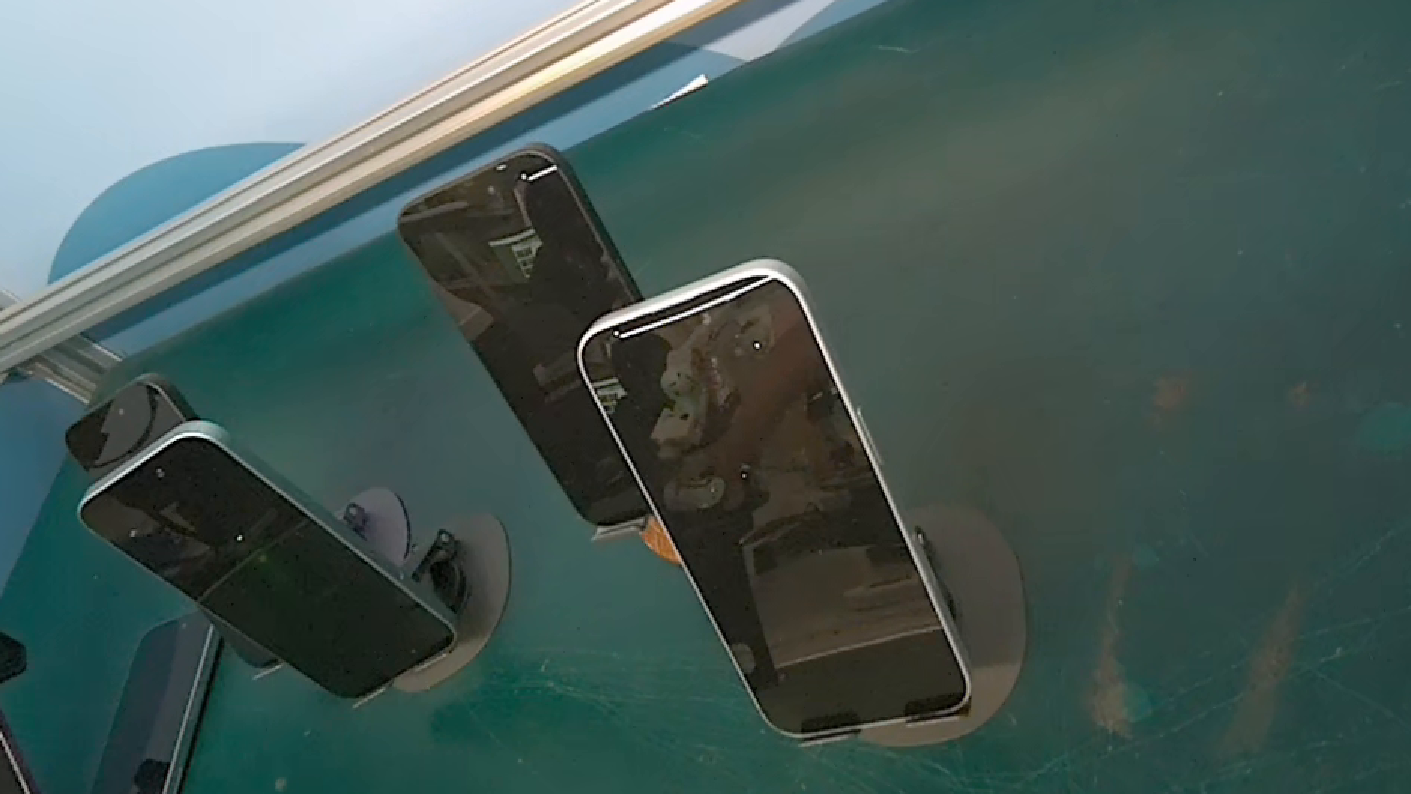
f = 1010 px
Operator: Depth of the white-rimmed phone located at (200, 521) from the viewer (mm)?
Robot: 395 mm
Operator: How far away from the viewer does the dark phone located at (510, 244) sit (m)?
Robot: 0.356 m
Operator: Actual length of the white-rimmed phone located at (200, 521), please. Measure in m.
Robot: 0.144 m
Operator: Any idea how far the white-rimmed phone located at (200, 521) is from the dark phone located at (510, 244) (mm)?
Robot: 168 mm
